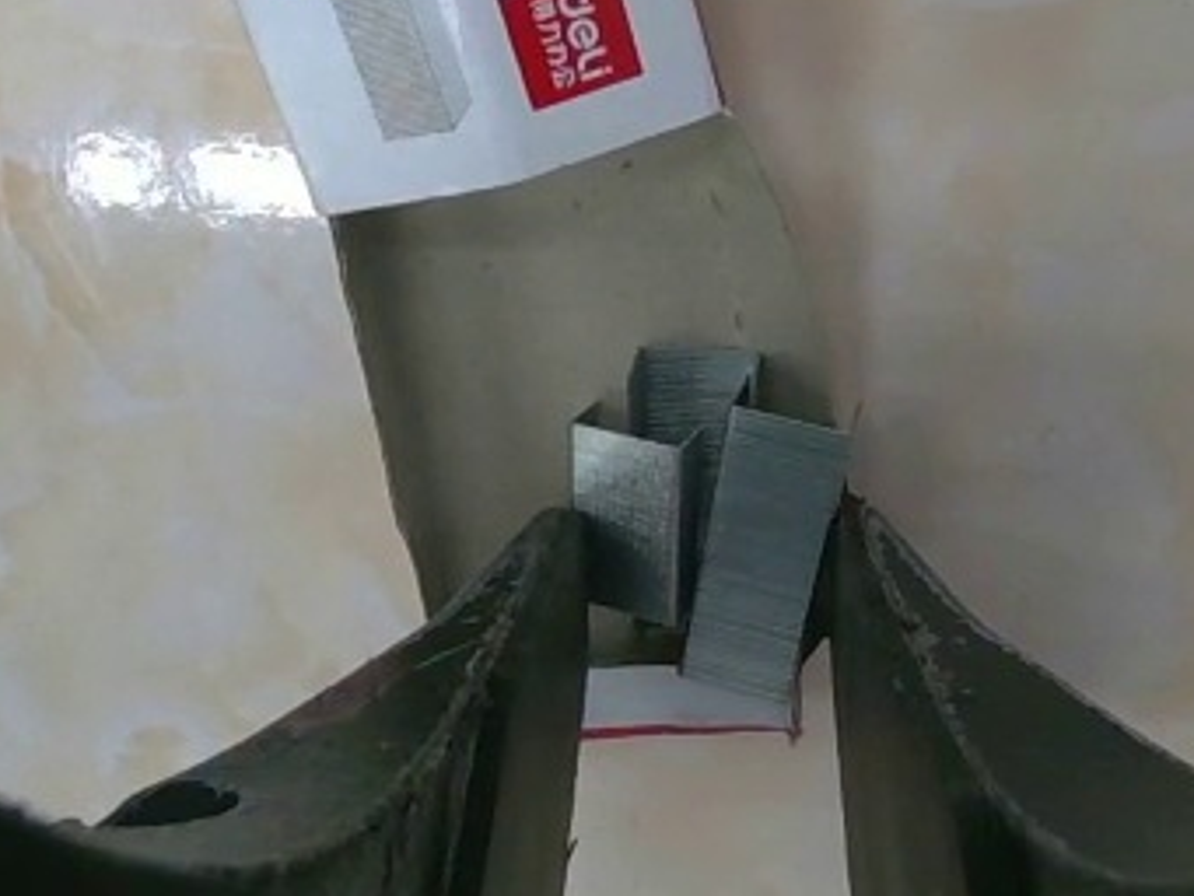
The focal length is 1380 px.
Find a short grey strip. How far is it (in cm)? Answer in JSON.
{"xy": [782, 481], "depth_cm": 14.1}
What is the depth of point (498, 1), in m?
0.12
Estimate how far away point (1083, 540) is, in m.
0.15
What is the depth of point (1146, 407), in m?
0.14
